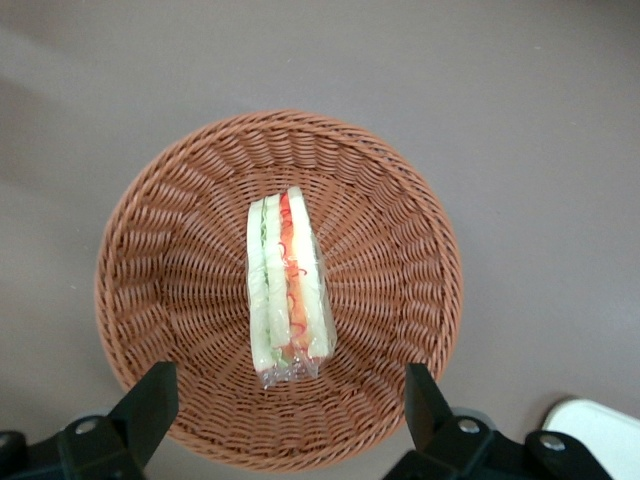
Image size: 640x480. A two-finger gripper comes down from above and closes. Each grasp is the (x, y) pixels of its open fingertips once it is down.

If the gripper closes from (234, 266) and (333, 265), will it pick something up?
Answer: Yes

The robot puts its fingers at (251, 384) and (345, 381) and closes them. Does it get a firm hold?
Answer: No

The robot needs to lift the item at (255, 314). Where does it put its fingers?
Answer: [[233, 285], [336, 266]]

